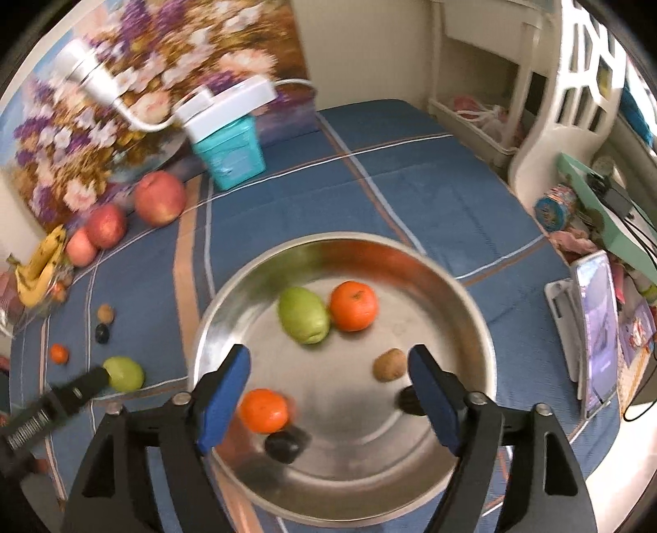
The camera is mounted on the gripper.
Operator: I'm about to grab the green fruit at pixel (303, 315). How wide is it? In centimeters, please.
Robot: 3.7 centimeters
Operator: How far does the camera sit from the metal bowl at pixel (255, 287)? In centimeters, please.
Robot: 21.4 centimeters
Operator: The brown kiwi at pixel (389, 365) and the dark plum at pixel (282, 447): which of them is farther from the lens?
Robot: the brown kiwi
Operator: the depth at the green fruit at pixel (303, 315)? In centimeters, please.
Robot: 18.4 centimeters
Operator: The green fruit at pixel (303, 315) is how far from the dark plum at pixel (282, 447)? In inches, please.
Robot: 4.0 inches
